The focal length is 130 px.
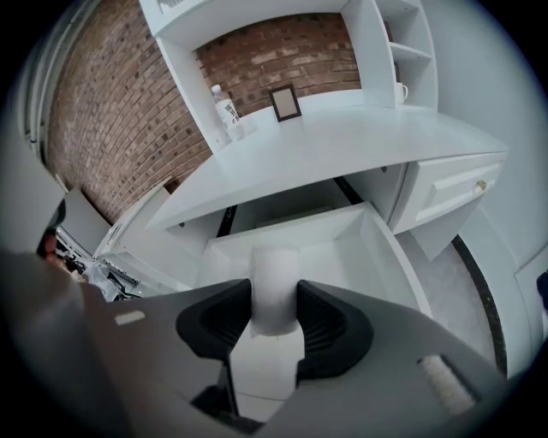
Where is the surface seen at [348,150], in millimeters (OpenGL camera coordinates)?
(85, 78, -129)

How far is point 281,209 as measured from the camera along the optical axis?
57.1 centimetres

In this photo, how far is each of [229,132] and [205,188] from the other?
385 mm

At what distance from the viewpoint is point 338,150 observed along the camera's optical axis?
135 millimetres

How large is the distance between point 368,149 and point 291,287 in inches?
6.51

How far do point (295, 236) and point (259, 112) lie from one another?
581 mm

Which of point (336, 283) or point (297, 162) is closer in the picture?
point (297, 162)

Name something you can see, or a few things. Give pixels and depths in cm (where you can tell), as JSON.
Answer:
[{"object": "knob", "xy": [481, 185]}, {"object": "open white desk drawer", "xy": [347, 244], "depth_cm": 25.2}, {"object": "water bottle", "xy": [224, 107]}]

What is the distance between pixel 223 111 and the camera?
1.191 feet

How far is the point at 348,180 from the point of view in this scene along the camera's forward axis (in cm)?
30.9

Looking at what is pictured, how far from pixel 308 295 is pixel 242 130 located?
543mm

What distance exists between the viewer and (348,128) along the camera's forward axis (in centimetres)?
18.8

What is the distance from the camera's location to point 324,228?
0.805 feet

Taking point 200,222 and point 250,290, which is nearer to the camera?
point 250,290

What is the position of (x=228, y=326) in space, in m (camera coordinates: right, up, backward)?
(-0.030, -0.068, -0.064)

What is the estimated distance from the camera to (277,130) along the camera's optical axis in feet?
1.106

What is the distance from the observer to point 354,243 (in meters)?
0.247

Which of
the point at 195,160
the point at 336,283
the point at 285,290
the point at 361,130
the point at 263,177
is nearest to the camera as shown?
the point at 285,290
